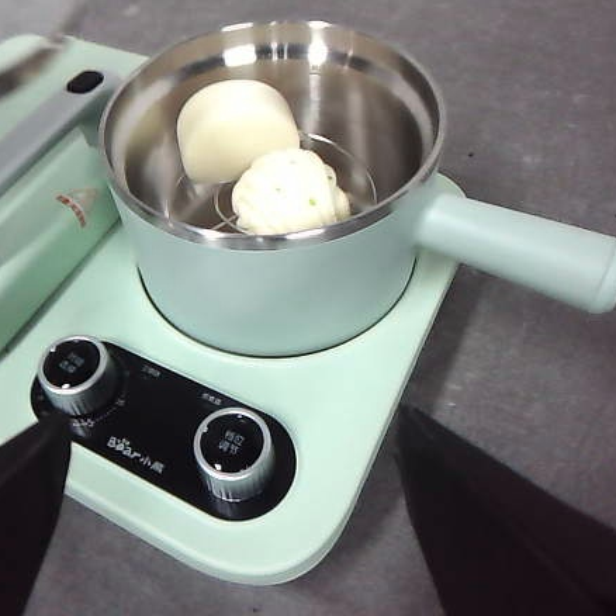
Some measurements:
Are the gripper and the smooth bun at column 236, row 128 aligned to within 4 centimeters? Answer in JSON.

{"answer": true}

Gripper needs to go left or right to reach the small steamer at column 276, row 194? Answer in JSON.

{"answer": "right"}

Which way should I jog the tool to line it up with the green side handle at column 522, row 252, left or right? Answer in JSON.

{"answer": "right"}

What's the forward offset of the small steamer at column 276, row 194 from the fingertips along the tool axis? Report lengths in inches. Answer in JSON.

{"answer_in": 7}

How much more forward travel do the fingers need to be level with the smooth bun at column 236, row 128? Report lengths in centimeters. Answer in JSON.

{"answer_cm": 22}

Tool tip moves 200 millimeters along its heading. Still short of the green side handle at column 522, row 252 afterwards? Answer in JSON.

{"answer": false}

